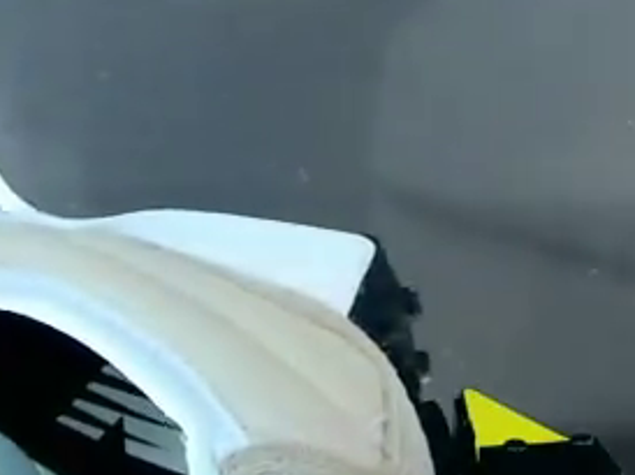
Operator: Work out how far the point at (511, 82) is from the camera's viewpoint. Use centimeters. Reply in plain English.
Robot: Seen from the camera, the point at (511, 82) lies at a depth of 19.5 cm.
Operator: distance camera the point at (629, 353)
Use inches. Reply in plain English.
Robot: In this image, the depth of the point at (629, 353) is roughly 8.7 in.
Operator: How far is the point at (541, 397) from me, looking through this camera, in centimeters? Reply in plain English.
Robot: The depth of the point at (541, 397) is 22.7 cm.
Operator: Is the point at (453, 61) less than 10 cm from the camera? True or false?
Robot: false
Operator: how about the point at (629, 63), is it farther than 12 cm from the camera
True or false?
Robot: true
